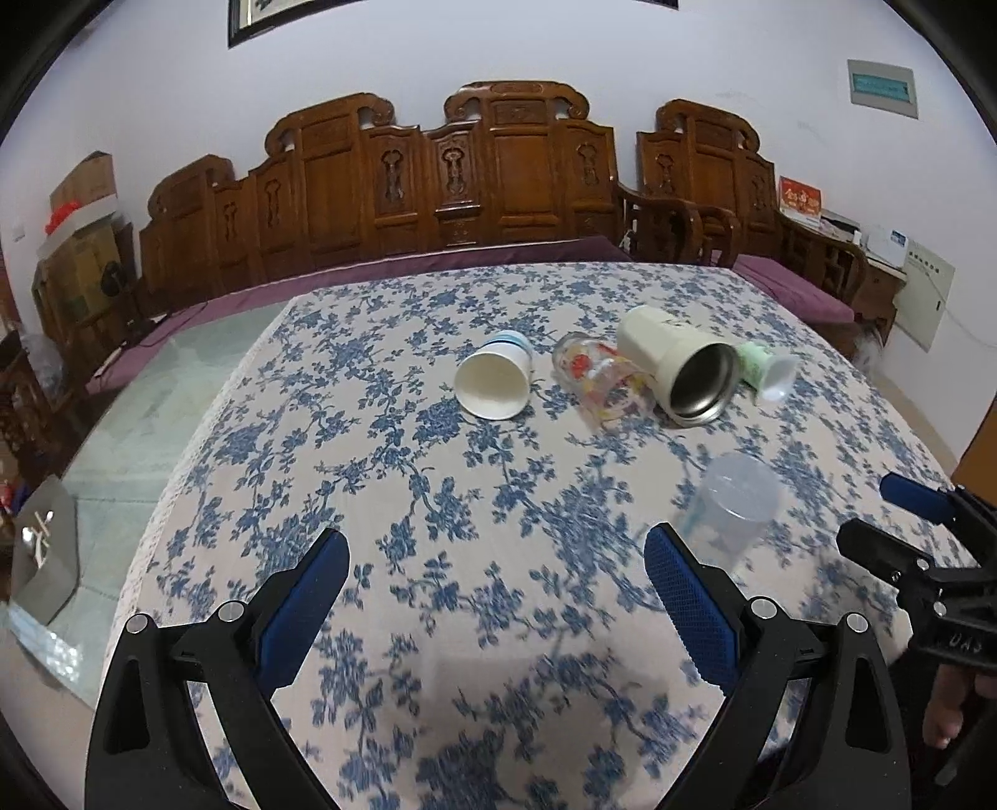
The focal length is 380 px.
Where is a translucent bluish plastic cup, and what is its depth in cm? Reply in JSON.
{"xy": [735, 505], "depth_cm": 18.2}
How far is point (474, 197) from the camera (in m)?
1.191
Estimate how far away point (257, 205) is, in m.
1.102
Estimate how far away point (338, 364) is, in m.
0.472
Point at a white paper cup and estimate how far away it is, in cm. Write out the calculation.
Position in the image: (493, 378)
Edges: (457, 370), (531, 378)
Apparent size = √((531 − 457)² + (378 − 370)²) = 74 px
True size ≈ 6.8 cm
Distance from the camera = focal length × true size / apparent size = 380 × 6.8 / 74 = 34.9 cm
